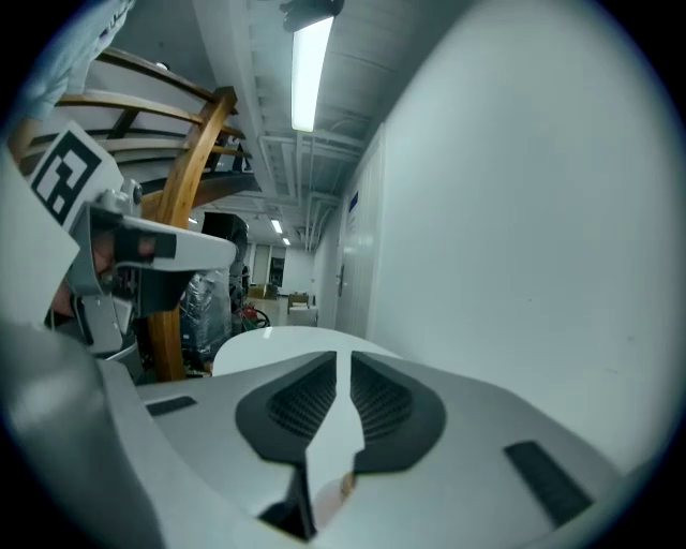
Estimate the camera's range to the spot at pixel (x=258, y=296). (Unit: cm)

approximately 370.0 centimetres

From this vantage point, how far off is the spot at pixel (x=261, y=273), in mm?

approximately 3490 millimetres

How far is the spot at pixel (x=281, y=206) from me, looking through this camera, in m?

approximately 2.437 metres

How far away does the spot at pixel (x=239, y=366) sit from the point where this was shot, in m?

approximately 0.276 metres

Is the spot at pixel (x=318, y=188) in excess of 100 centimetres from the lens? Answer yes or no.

yes

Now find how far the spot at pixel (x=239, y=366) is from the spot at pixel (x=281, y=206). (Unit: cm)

approximately 264.3 centimetres

